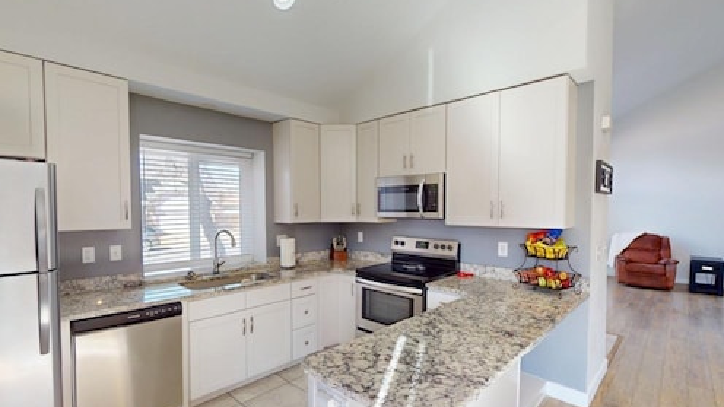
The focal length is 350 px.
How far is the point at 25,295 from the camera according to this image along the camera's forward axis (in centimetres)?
165

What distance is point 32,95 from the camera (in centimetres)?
204

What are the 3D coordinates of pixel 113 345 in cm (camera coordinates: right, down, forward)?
(-154, 88, 205)

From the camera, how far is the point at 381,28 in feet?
10.2

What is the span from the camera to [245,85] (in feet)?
10.3

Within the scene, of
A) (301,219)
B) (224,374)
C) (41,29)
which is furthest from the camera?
(301,219)

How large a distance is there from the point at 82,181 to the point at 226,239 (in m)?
1.39

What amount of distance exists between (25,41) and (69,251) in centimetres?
135

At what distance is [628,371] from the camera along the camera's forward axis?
3.15 meters

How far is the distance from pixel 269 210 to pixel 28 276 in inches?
82.3

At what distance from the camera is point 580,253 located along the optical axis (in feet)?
8.47

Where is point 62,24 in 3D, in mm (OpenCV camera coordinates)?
(-1865, -1106, 2151)

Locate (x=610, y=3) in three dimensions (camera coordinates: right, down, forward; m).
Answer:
(2.01, -1.61, 2.98)

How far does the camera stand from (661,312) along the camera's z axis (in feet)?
16.3

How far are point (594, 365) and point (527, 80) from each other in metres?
2.29

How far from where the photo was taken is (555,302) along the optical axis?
2193 mm

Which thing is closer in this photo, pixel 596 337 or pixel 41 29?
pixel 41 29

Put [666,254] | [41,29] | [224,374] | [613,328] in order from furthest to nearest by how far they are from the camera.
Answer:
[666,254], [613,328], [224,374], [41,29]

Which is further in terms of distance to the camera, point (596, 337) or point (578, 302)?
point (596, 337)

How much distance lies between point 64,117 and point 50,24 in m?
0.56

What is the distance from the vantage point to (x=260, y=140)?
3590 mm

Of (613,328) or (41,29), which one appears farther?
(613,328)

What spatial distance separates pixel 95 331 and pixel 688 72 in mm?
8673
